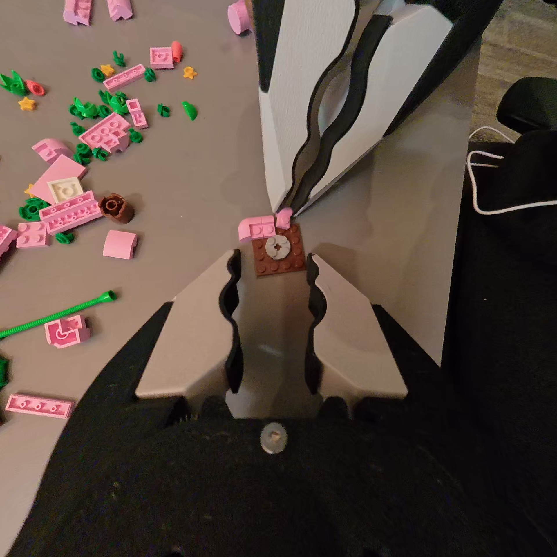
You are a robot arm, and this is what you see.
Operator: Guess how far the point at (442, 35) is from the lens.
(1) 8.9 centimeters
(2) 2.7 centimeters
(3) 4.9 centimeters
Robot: (1)
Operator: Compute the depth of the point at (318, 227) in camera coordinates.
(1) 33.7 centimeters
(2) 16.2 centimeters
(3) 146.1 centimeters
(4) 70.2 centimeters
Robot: (2)
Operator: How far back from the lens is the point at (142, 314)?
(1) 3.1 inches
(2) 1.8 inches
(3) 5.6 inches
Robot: (3)
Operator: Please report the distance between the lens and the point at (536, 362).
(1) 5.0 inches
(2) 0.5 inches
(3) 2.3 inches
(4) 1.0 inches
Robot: (1)
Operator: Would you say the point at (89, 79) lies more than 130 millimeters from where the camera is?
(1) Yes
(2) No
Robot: (1)
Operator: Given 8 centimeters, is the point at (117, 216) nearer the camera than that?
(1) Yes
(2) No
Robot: (2)
